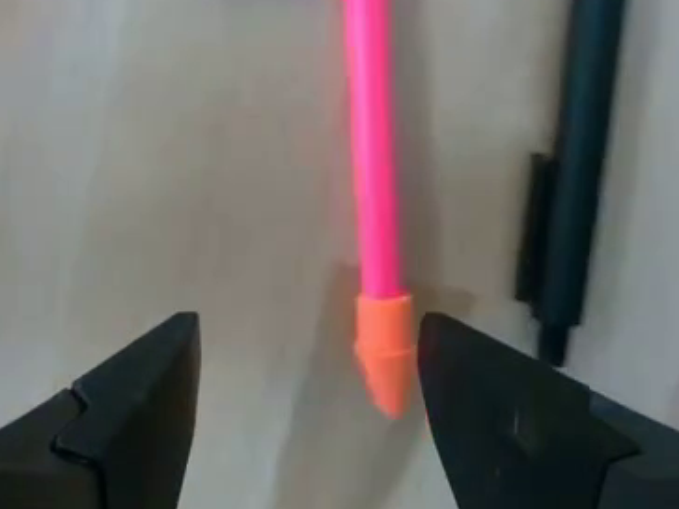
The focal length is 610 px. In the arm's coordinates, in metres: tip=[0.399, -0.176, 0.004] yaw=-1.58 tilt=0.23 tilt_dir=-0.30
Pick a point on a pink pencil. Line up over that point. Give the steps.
Pink pencil: at (383, 301)
Where the gripper would land: (309, 321)
Gap right in the picture ≈ 0.014 m
Gap up in the picture ≈ 0.006 m
Picture right, in the arm's axes = (cos(yaw), sin(yaw)) = (cos(-1.58), sin(-1.58)) = (-0.009, -1.000)
Picture up, in the arm's axes = (-sin(yaw), cos(yaw)) = (1.000, -0.009)
Move = gap right * picture right + gap up * picture up = 0.014 * (-0.009, -1.000) + 0.006 * (1.000, -0.009) = (0.006, -0.014) m
Goal = tip + move = (0.399, -0.176) + (0.006, -0.014) = (0.405, -0.190) m
Length of the move = sqrt(0.006^2 + (-0.014)^2) = 0.015 m
Lined up already (within 0.02 m)? 0.015 < 0.02, so yes
